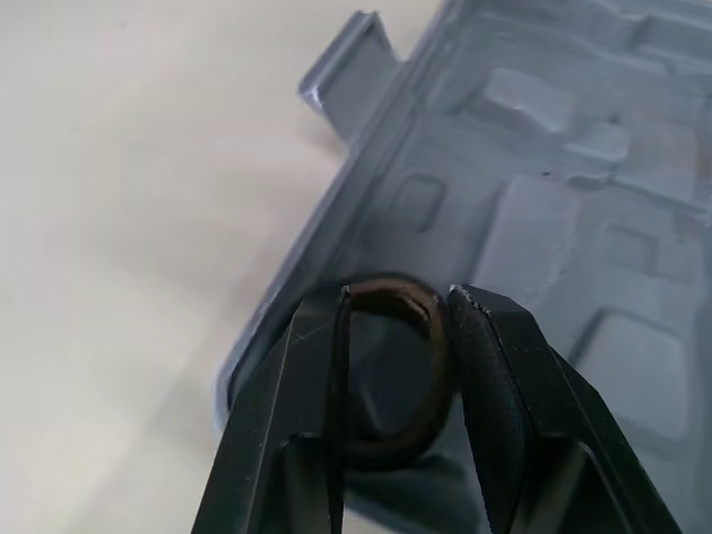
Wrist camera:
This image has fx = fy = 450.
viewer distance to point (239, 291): 0.118 m.
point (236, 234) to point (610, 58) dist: 0.155 m.
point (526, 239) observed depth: 0.116 m.
